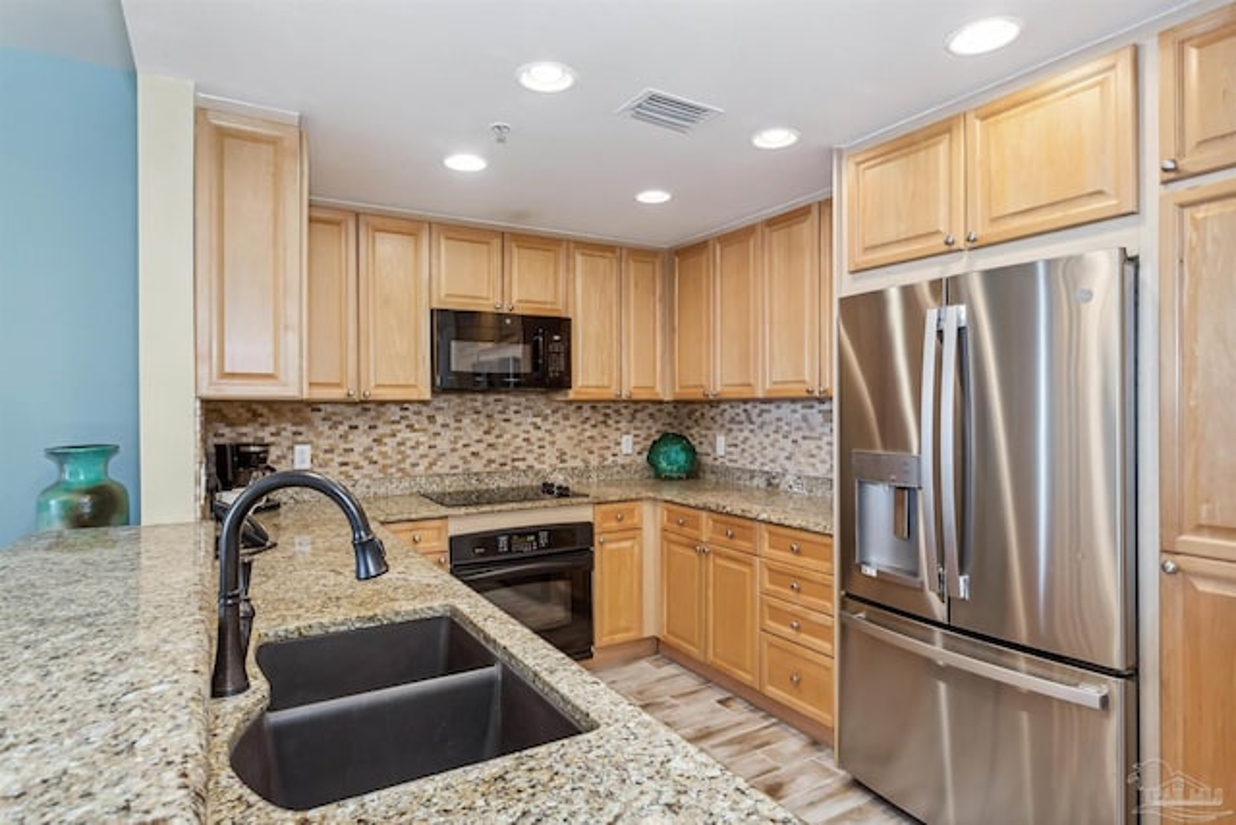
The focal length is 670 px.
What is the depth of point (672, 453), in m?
4.000
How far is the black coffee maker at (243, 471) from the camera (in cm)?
270.7
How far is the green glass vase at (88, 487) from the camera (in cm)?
181.6
